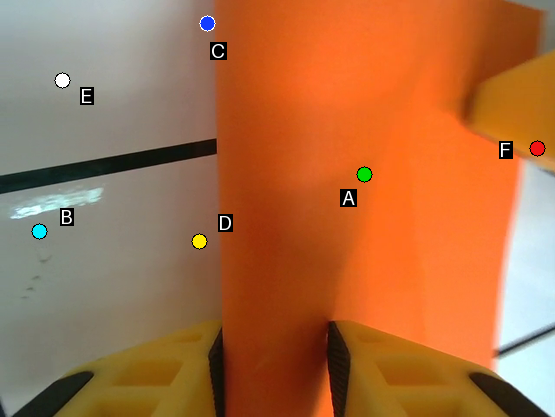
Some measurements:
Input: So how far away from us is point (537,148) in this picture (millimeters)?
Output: 90 mm
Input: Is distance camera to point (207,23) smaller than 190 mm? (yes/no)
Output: yes
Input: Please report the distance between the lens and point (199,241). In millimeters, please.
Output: 93 mm
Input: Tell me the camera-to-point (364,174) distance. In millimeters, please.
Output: 103 mm
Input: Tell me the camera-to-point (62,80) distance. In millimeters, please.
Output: 78 mm
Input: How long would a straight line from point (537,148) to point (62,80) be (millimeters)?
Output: 119 mm
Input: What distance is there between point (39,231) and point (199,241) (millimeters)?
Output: 38 mm
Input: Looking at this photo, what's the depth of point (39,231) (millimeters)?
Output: 81 mm
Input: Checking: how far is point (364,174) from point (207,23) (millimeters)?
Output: 59 mm
